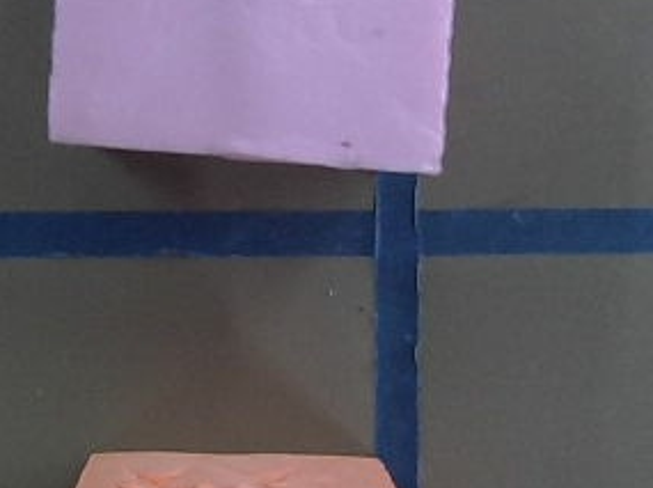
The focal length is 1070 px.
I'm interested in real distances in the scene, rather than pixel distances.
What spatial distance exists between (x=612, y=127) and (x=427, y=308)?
0.180 ft

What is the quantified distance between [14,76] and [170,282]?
5.4 cm

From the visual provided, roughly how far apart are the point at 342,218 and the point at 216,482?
0.059 metres

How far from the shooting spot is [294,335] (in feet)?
0.741

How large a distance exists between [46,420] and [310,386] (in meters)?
0.055

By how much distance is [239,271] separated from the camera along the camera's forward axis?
223mm

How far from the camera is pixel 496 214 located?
22.8 centimetres

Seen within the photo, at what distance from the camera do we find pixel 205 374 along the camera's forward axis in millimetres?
224

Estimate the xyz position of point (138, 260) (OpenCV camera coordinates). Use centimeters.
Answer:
(-3.9, 0.3, 22.1)

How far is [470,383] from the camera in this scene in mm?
231

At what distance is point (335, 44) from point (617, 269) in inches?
3.86

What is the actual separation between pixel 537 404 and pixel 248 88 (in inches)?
4.20

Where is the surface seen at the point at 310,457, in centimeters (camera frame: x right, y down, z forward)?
(-0.4, 4.5, 22.8)

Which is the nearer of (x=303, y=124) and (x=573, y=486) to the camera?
(x=303, y=124)

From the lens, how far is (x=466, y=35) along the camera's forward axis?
22.4cm

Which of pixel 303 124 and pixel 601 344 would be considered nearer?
pixel 303 124

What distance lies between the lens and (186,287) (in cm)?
22.2

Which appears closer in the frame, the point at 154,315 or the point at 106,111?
the point at 106,111

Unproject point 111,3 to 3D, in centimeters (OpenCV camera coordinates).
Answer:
(-3.3, -3.7, 16.0)

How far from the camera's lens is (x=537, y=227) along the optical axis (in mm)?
230

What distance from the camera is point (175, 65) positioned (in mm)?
162
